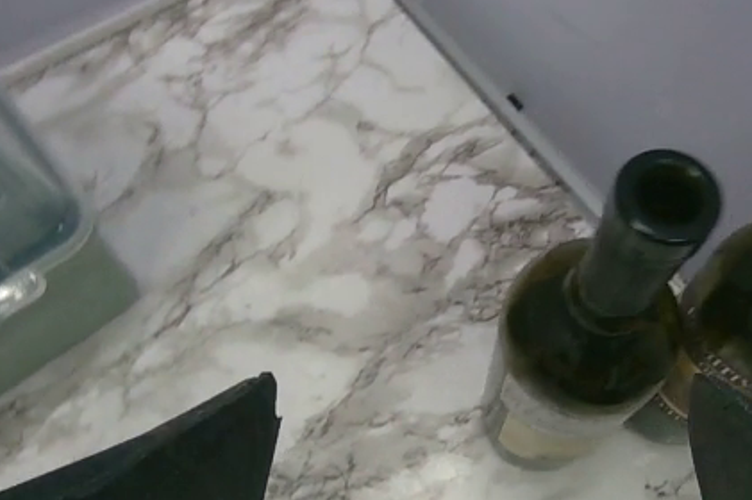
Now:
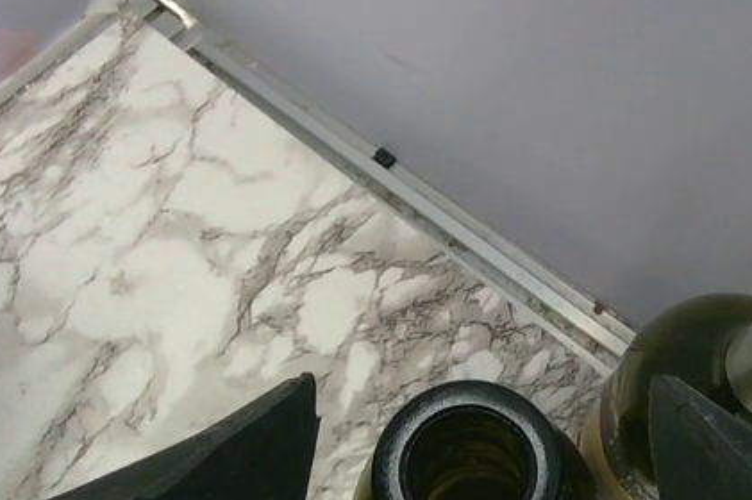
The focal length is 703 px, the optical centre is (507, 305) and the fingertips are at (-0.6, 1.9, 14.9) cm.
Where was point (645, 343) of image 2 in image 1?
[725, 248]
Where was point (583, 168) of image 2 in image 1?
[692, 134]
